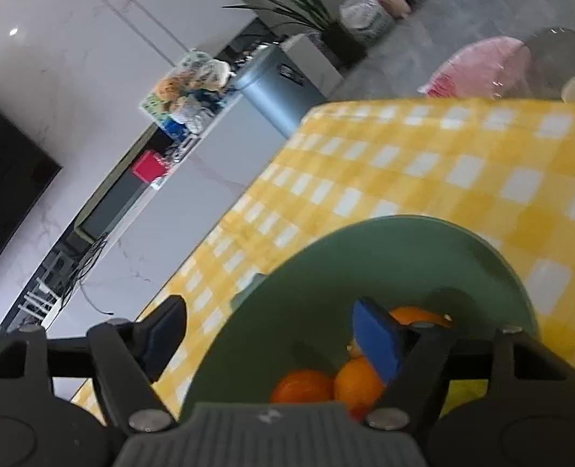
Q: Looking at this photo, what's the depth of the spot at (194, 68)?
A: Maybe 1.77 m.
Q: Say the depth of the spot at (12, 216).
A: 1.58 m.
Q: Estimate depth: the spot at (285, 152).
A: Roughly 0.57 m.
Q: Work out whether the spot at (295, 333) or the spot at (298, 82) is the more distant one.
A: That's the spot at (298, 82).
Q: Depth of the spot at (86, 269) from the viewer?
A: The spot at (86, 269) sits about 1.67 m away.
